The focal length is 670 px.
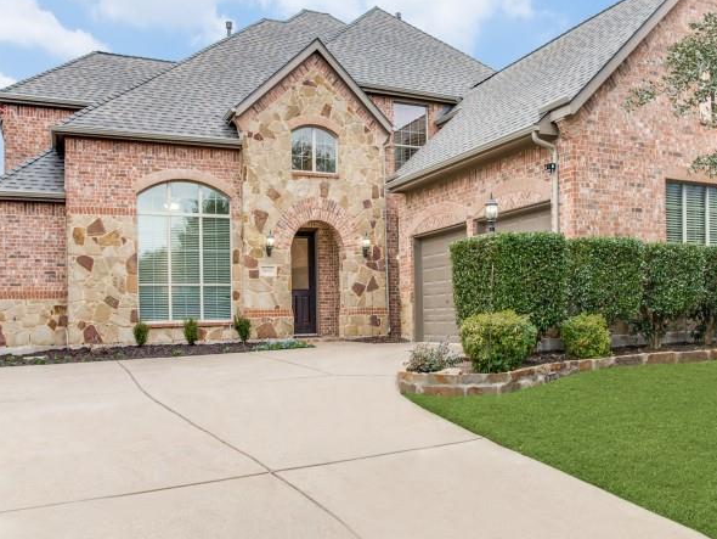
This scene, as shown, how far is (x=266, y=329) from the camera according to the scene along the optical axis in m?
16.7

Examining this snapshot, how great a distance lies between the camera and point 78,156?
1593 cm

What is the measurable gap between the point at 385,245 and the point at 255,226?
10.9 feet

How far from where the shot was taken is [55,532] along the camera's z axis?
451cm

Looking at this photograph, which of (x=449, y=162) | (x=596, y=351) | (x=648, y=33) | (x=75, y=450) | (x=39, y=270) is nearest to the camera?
(x=75, y=450)

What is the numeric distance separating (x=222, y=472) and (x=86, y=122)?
12.5 metres

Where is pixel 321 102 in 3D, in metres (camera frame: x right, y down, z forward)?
(-0.89, -4.20, 17.04)

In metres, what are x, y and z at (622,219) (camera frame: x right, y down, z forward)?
(4.71, -0.88, 11.44)

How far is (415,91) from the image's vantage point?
18.7 metres

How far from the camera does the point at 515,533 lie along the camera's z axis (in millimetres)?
4047

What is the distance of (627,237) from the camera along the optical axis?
33.8 feet

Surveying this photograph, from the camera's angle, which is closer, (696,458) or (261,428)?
(696,458)

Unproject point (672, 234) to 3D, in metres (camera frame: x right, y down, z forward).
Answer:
(5.93, -0.65, 12.00)

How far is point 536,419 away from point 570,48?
419 inches

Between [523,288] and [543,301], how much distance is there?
40 cm

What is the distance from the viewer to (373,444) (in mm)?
6135

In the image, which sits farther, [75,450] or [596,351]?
[596,351]

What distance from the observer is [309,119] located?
16.9m

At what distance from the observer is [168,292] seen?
1661cm

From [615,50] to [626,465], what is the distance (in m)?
8.91

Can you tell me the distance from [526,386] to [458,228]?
21.9 ft

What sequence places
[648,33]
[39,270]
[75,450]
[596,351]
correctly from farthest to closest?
[39,270]
[648,33]
[596,351]
[75,450]

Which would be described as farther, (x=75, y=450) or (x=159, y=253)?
(x=159, y=253)
